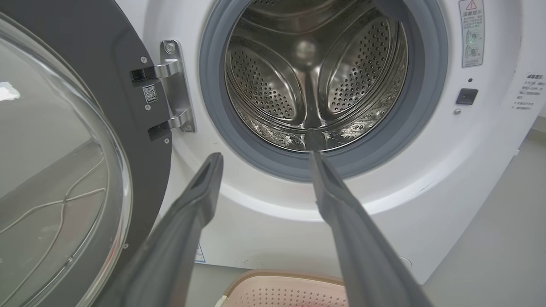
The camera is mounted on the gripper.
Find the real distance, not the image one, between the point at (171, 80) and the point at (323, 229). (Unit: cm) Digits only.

37.7

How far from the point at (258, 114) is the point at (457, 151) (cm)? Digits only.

55.8

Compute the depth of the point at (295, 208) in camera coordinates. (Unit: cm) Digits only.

44.0

